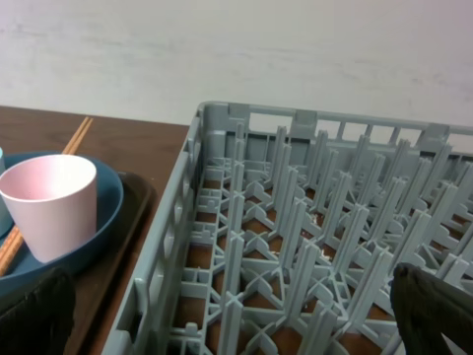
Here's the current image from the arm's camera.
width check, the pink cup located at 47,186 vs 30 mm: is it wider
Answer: yes
